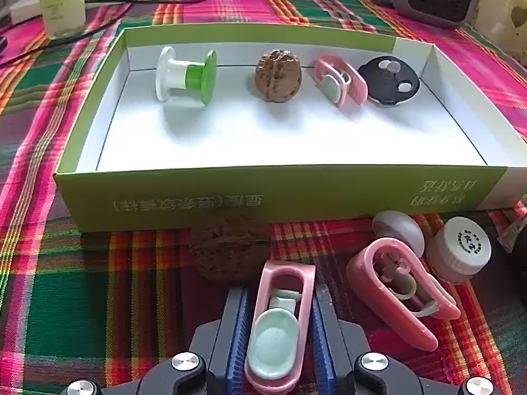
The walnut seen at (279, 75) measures 2.7 centimetres across.
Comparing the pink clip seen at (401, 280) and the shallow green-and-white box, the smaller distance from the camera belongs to the pink clip.
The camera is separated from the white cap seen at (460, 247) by 13.5 centimetres.
